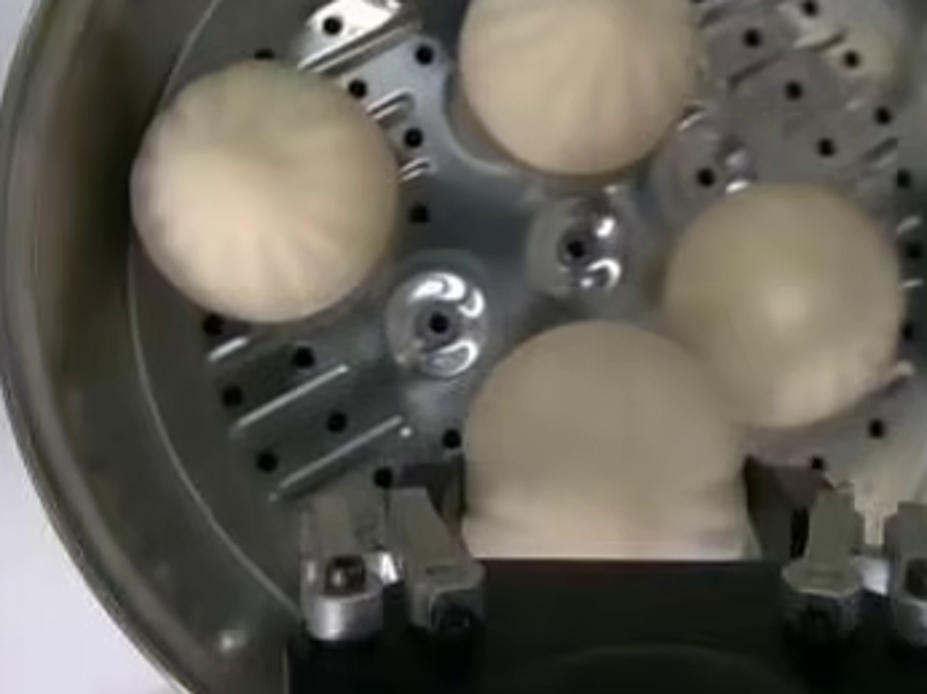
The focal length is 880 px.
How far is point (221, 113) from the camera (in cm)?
24.1
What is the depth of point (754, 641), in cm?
14.7
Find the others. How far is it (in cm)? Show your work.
Pixel: (263, 188)
Endpoints: (174, 103), (355, 284)
Apparent size = sqrt((355 - 174)^2 + (284 - 103)^2) = 256 px
Physical size: about 7.1 cm
Depth = focal length * physical size / apparent size = 880 * 7.1 / 256 = 24.4 cm
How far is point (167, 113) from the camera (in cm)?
24.9
